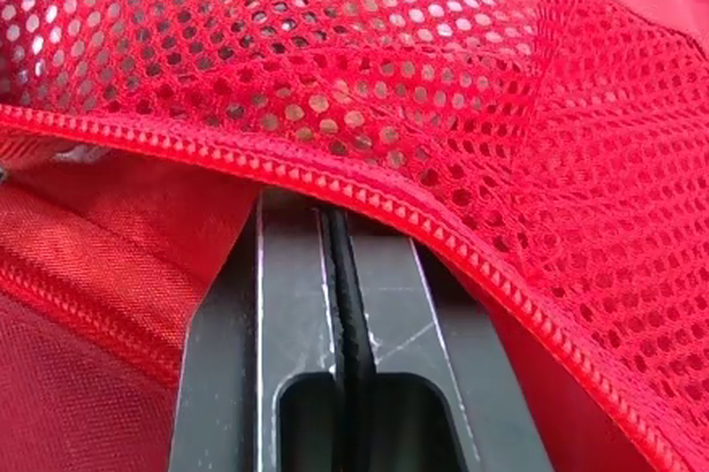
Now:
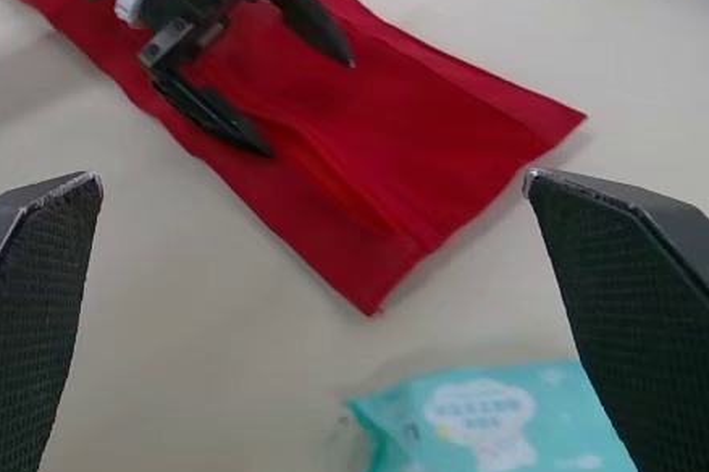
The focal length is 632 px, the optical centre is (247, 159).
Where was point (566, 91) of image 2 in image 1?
out of view
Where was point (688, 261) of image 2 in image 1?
on the gripper
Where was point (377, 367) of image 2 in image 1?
out of view
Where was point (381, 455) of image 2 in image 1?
out of view
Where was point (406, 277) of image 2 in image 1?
out of view
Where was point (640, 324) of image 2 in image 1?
on the gripper
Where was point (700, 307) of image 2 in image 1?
on the gripper
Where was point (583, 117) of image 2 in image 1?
out of view
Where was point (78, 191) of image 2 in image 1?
on the gripper
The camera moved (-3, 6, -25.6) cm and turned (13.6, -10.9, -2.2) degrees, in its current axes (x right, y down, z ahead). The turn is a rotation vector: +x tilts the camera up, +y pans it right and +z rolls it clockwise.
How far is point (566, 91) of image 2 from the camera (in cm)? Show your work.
Match in image 1: out of view, so can't triangulate
Depth by eye: about 37.7 cm
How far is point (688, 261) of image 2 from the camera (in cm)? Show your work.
Match in image 1: it moves with the camera, so can't triangulate
Depth by eye: about 6.6 cm
